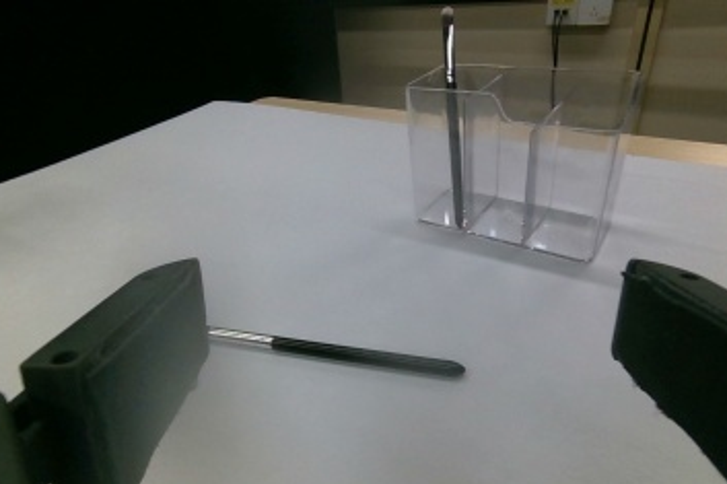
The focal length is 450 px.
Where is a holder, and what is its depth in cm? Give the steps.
Pixel: (517, 136)
Endpoints: (410, 158), (620, 166)
Span in pixels = √((620 - 410)² + (166 - 158)²) = 210 px
Real span ≈ 12.7 cm
Distance = focal length · real span / span in pixels = 450 · 12.7 / 210 = 27.2 cm
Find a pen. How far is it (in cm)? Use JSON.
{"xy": [347, 355], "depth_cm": 22.9}
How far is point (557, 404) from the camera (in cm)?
19.6
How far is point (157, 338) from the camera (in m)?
0.069
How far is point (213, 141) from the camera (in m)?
0.547
